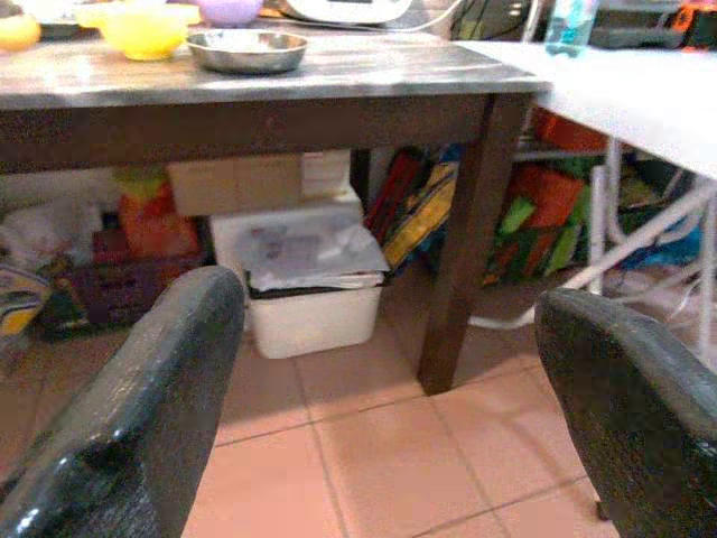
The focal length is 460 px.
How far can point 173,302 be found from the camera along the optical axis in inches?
3.11

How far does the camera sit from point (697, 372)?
0.217ft

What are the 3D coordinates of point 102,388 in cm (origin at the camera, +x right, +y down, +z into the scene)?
(-3.6, 1.6, 6.0)

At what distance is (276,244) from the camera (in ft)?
3.583

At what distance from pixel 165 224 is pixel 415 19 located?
774 mm

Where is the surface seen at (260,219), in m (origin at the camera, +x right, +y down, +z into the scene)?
(-0.264, -0.117, 1.133)

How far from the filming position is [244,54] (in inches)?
20.82

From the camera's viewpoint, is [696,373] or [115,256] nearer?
[696,373]

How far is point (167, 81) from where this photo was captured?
520 millimetres

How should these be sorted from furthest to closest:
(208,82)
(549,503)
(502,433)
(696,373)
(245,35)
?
1. (502,433)
2. (549,503)
3. (245,35)
4. (208,82)
5. (696,373)

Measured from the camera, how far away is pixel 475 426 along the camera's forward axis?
1032 millimetres

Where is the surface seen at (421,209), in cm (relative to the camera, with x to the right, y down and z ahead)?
(13.4, -13.8, 110.3)

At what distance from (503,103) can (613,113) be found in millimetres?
151

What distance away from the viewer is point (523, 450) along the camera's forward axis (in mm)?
992

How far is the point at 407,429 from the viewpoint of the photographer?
101.6 cm

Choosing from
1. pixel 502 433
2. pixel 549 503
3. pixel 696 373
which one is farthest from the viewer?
pixel 502 433

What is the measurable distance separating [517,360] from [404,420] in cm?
37.0

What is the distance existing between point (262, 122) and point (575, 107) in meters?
0.431

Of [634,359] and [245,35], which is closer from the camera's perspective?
[634,359]

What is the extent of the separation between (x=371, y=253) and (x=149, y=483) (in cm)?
101.7

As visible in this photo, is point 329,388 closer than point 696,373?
No

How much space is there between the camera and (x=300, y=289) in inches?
39.91

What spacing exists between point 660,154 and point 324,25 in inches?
26.36
